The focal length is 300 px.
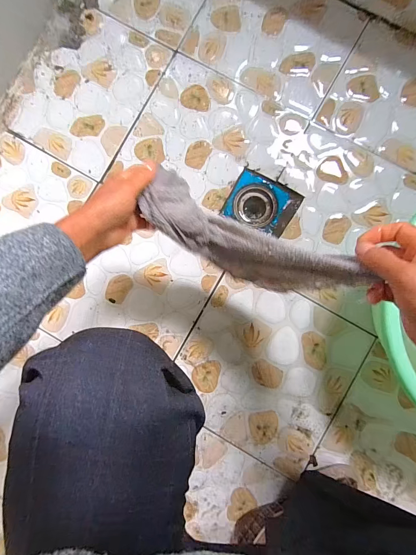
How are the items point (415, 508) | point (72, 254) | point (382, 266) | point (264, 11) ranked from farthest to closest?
point (264, 11), point (415, 508), point (72, 254), point (382, 266)

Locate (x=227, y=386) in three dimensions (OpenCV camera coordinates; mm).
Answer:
(37, 205, 565)

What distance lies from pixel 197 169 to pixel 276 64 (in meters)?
0.261

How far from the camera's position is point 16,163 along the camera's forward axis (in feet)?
1.963

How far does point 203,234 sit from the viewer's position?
374 mm

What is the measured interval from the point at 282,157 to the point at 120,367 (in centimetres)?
52.9

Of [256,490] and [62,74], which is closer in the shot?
[256,490]

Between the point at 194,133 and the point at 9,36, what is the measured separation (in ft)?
1.256

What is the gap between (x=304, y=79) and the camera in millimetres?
590

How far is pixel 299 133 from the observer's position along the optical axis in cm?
59.1

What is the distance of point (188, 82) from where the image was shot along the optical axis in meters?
0.595

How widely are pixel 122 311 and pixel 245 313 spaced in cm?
23.7

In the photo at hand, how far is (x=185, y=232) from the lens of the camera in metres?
0.372

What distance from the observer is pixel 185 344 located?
57.1 cm

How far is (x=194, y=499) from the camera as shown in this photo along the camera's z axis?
0.547 m

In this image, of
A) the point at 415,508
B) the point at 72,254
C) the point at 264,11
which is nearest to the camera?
the point at 72,254

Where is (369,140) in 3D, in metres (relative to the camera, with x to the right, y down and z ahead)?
(0.314, -0.266, 0.583)

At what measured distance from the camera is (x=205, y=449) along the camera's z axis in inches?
21.76

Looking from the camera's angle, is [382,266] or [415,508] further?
[415,508]

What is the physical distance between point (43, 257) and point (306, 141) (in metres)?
0.528

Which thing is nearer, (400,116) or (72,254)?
(72,254)

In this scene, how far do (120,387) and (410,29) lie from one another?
31.50 inches

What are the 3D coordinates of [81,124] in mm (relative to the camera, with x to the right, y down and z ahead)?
(-255, -307, 602)
